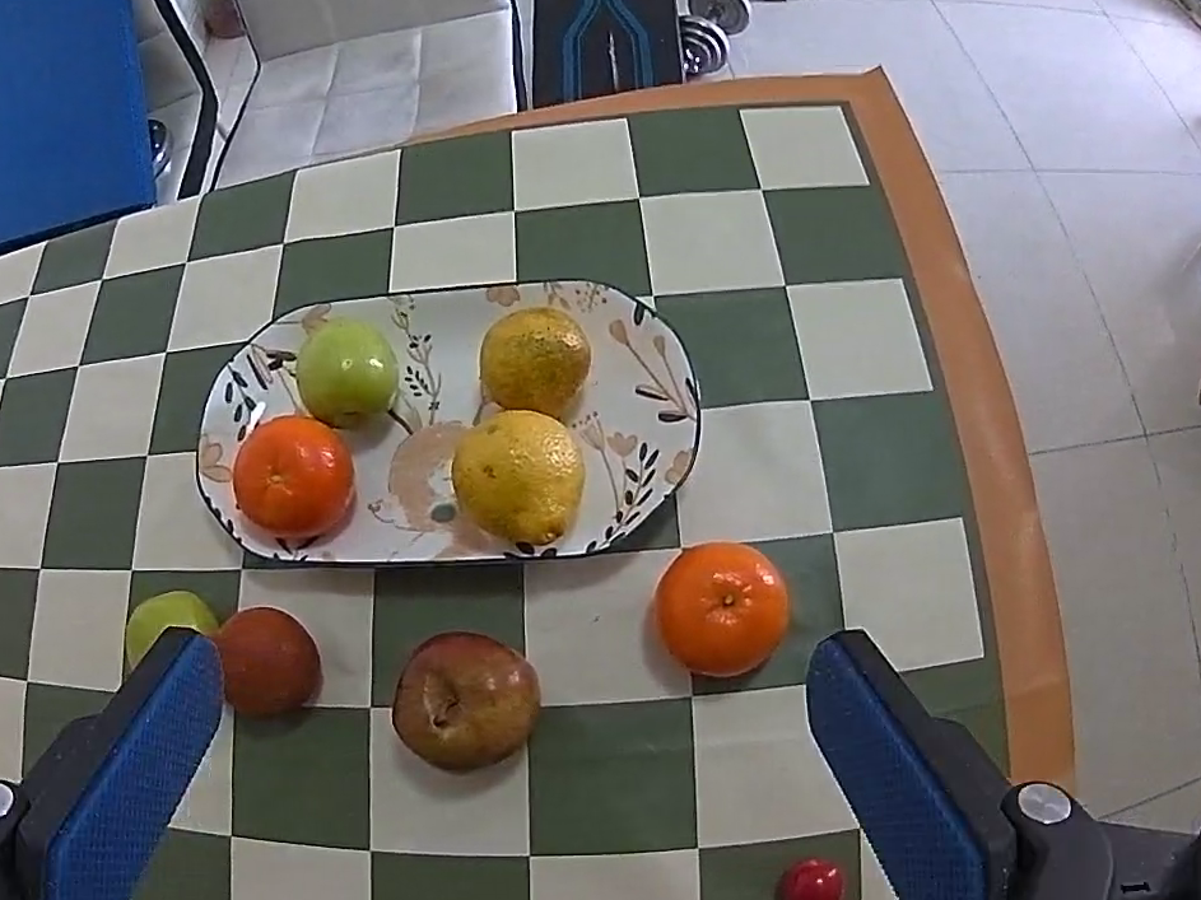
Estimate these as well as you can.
- Would someone be mistaken to describe the patterned plate near (633,420) as smaller than the green apple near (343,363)?
= yes
- Which of the patterned plate near (633,420) or the green apple would a compact lightbox less easily hold for photographing?
= the patterned plate
- If the green apple were slid sideways to the farther side edge of the photo, which edge would it reach, right or left?
= right
- For someone facing the lens head-on, which arm, right or left, would have to reach across their body to touch the green apple?
= left
